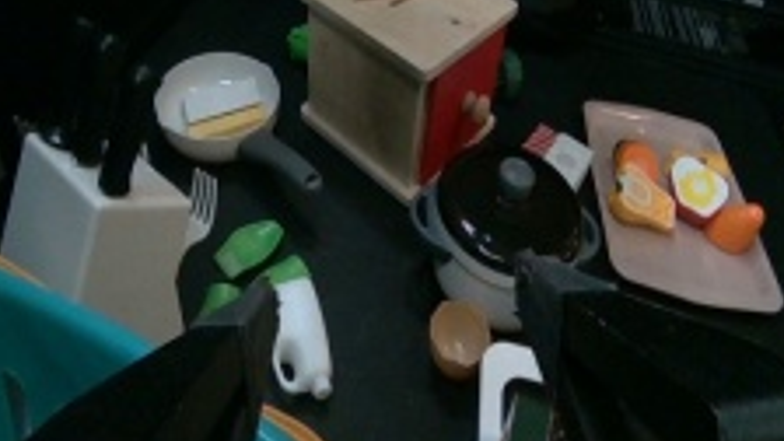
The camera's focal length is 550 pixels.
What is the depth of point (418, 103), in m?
0.441
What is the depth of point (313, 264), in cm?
42.9
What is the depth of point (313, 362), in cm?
35.5
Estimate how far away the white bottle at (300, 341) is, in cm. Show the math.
True size ≈ 9.0 cm
Edges: (294, 256), (304, 389)
Size in the image = √((304 - 294)² + (389 - 256)²) = 133 px
Distance from the camera = focal length · true size / size in the image = 550 · 9.0 / 133 = 37.2 cm
